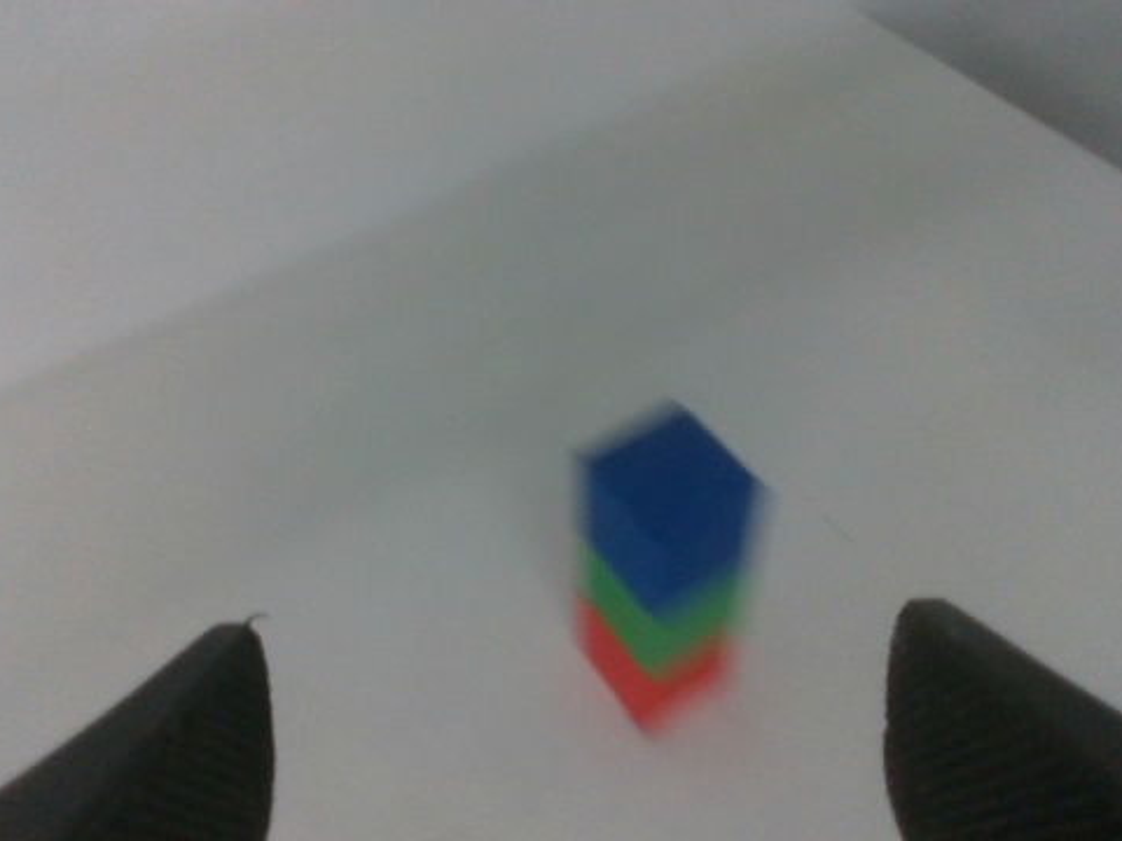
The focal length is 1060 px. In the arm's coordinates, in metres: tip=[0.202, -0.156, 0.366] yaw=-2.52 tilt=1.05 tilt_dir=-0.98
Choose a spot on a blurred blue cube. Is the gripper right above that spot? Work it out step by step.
Blurred blue cube: at (669, 501)
Spot straight below the gripper: below the picture
Offset right in the picture ≈ 0.050 m
Offset up in the picture ≈ 0.172 m
Picture right, in the arm's axes = (cos(yaw), sin(yaw)) = (cos(-2.52), sin(-2.52)) = (-0.813, -0.582)
Picture up, in the arm's axes = (-sin(yaw), cos(yaw)) = (0.582, -0.813)
Move = offset right * picture right + offset up * picture up = 0.050 * (-0.813, -0.582) + 0.172 * (0.582, -0.813) = (0.059, -0.169) m
Goal = tip + move = (0.202, -0.156) + (0.059, -0.169) = (0.261, -0.325) m
Distance to move = sqrt(0.059^2 + (-0.169)^2) = 0.179 m
Lined up (within 0.02 m)? 0.179 >= 0.02, so no
